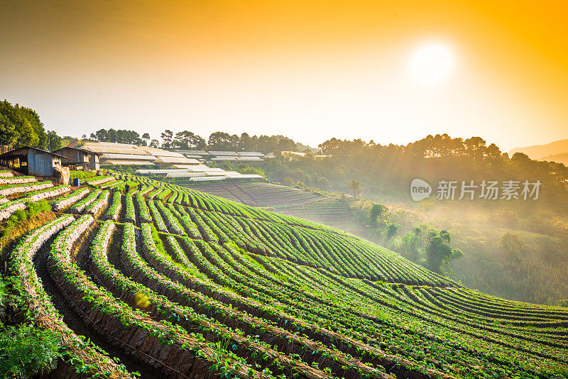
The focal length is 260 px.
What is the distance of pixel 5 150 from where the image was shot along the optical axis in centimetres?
5003

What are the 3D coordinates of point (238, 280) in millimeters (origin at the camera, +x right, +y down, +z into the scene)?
(-3833, 7636, 21688)

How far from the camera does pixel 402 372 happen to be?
1116 cm

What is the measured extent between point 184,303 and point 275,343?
580 centimetres

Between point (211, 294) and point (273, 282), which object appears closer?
point (211, 294)

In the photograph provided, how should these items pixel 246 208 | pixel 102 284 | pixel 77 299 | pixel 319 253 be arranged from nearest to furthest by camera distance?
pixel 77 299
pixel 102 284
pixel 319 253
pixel 246 208

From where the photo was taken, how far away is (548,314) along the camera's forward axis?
39188mm

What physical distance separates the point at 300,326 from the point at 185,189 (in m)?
72.8

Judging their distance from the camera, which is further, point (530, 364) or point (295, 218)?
point (295, 218)

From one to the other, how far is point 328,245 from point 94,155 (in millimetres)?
56474

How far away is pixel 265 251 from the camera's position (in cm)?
3772

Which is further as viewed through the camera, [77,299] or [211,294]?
[211,294]

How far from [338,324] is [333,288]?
47.4ft

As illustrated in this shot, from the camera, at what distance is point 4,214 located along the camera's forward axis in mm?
18922

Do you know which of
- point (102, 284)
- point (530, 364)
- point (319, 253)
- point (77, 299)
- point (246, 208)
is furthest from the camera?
point (246, 208)

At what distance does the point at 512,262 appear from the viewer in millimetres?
77250

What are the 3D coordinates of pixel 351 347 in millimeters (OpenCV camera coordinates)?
(3138, 7388, 12117)

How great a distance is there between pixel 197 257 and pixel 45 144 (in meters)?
82.5

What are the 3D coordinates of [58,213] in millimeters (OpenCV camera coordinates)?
(-21994, 2321, 25281)

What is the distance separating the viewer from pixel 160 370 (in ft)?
29.8

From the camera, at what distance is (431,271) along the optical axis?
6494cm

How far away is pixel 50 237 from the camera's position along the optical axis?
19.5 metres

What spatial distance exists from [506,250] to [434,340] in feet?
276
